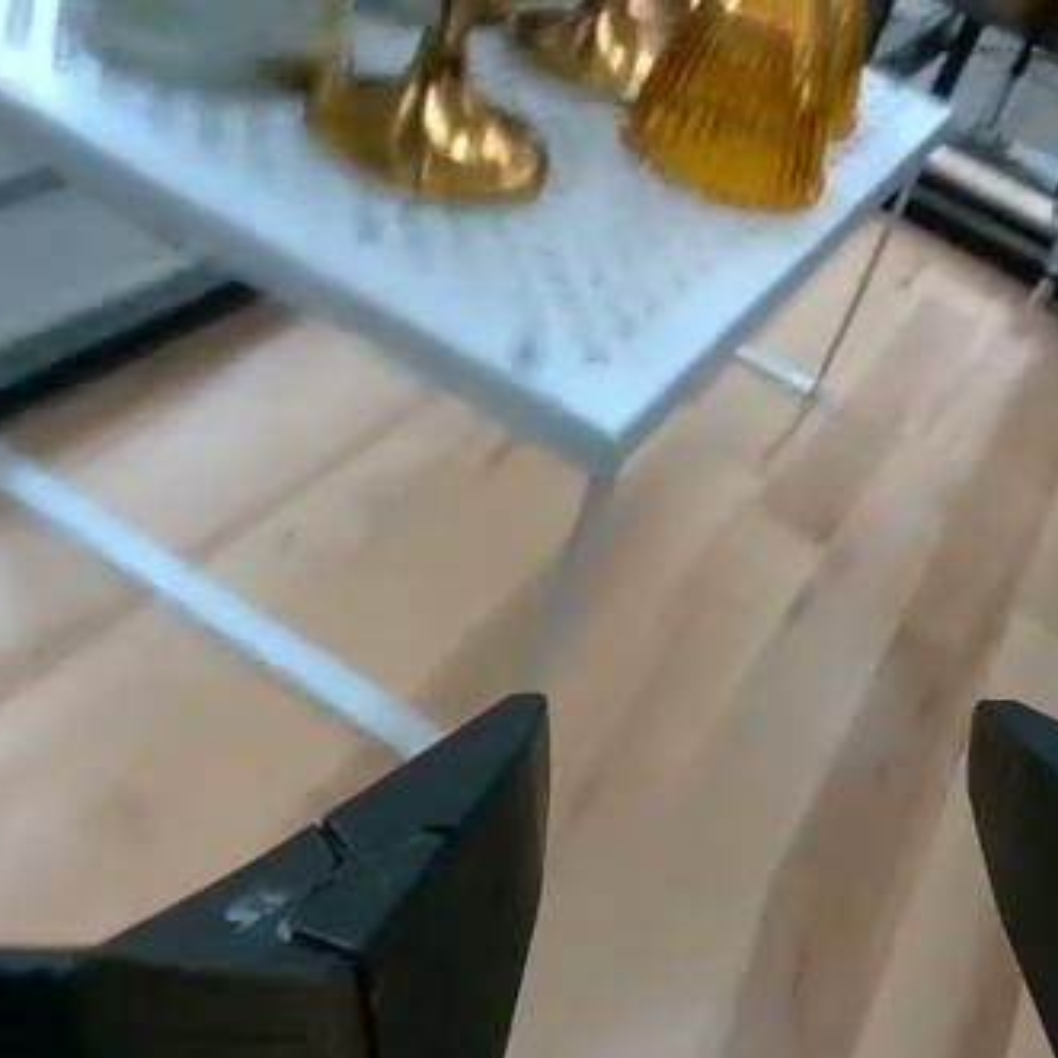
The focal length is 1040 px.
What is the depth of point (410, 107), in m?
0.276
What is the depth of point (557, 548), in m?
0.424
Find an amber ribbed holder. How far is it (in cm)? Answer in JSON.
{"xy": [723, 126], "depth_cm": 31.3}
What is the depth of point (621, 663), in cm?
39.3
